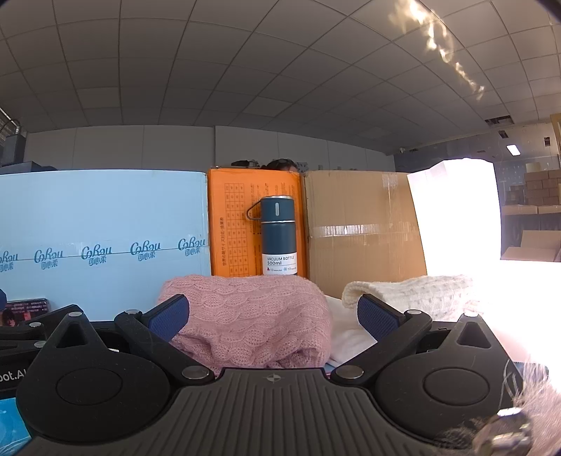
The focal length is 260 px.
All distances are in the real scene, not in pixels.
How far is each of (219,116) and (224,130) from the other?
0.406 meters

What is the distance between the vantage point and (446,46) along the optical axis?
65.72 inches

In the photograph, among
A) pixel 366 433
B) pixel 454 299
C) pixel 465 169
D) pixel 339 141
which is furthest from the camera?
pixel 339 141

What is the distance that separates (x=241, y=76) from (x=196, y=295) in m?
2.993

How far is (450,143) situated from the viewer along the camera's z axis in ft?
14.565

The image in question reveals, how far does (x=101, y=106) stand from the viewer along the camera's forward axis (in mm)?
2641

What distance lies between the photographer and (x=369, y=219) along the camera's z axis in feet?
1.764

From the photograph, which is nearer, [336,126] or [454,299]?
[454,299]

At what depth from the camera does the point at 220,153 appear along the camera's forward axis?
405.0 cm

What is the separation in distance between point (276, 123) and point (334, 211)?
4.000 meters

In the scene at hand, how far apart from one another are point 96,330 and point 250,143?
14.665 feet

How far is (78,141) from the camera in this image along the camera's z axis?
3.088m

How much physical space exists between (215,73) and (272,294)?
2.918 meters

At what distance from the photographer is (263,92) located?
9.958ft

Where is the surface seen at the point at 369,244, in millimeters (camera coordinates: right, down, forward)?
(211, 23, 538)

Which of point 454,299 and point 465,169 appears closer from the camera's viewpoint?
point 454,299

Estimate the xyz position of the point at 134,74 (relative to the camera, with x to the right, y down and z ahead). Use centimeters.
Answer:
(-149.2, -173.0, 217.3)

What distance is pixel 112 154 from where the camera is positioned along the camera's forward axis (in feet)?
11.034

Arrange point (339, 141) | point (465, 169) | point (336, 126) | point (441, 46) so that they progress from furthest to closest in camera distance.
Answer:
1. point (339, 141)
2. point (336, 126)
3. point (441, 46)
4. point (465, 169)

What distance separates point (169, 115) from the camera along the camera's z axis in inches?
134.04

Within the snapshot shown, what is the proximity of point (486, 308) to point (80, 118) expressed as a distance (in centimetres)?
436.5

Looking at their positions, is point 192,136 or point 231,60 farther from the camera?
point 192,136

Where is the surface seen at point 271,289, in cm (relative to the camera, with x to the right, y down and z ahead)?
(0.1, 6.7, 31.2)
